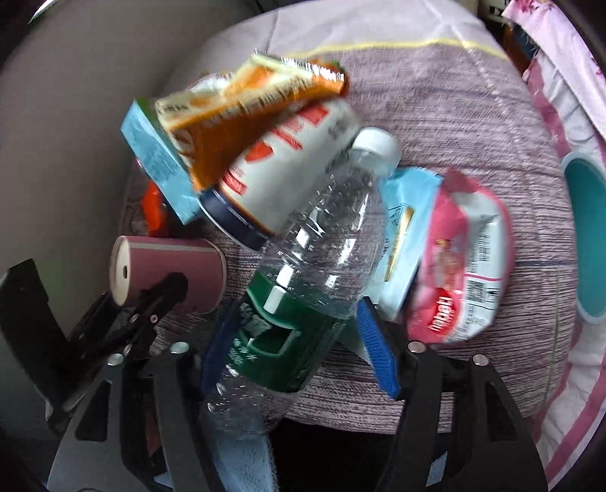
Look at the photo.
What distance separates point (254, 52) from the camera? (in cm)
~25.2 centimeters
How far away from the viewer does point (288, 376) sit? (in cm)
~11.1 centimeters
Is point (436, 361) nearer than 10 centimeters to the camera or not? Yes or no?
yes
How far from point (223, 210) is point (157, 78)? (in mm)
~532 millimeters
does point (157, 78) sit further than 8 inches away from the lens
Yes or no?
yes
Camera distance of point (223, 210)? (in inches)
~4.9 inches
